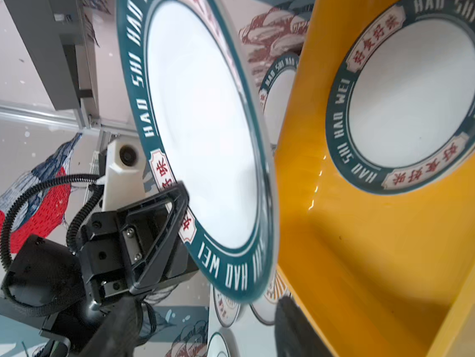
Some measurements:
Sweeping sideways from the photo's centre, which direction gets you to the yellow bin @ [403, 268] before you hit the edge, left or right? Answer: Right
Turning the camera which way, left or right, would succeed in moving the yellow bin @ [403, 268] toward the centre of the frame? Answer: Right
